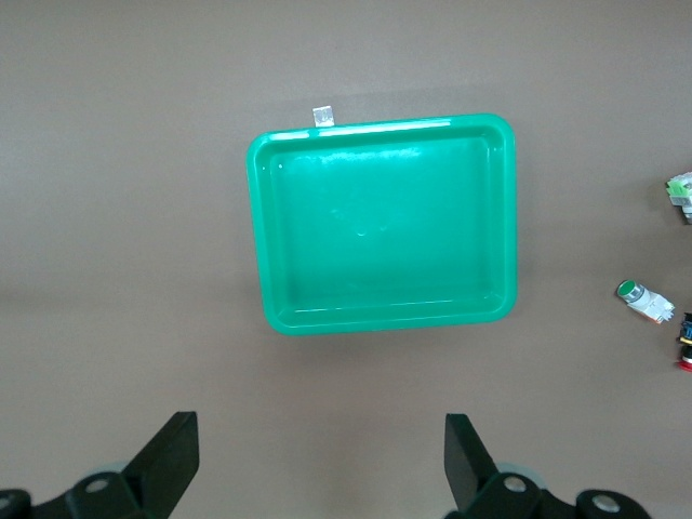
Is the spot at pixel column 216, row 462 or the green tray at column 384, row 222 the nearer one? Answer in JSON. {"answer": "green tray at column 384, row 222"}
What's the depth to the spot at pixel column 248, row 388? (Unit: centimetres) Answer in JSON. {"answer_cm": 62.2}
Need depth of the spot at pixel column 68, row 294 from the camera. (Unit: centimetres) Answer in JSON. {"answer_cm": 59.6}
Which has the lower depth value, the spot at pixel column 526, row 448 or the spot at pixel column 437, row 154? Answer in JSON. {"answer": "spot at pixel column 437, row 154"}
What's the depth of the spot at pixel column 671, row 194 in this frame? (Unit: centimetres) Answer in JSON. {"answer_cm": 54.0}
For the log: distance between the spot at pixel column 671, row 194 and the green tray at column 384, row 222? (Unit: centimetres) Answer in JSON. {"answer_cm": 37.5}
